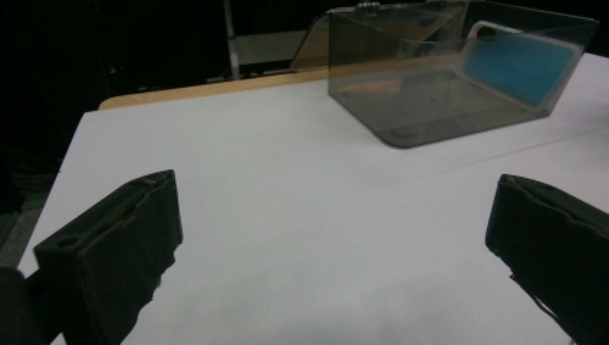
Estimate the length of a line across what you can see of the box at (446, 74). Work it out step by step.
Real size ~ 25.6 cm
Endpoints: (329, 74), (570, 74)
Apparent size = 570 - 329 = 241 px
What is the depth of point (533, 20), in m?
0.36
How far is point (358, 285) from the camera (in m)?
0.18
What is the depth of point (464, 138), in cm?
31.7
